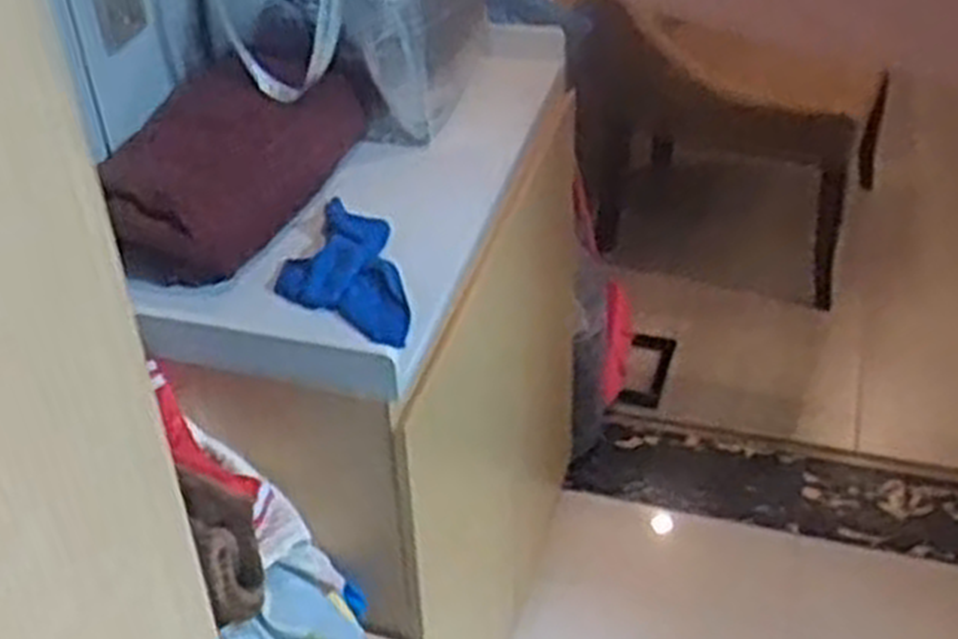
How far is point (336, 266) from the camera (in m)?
1.32
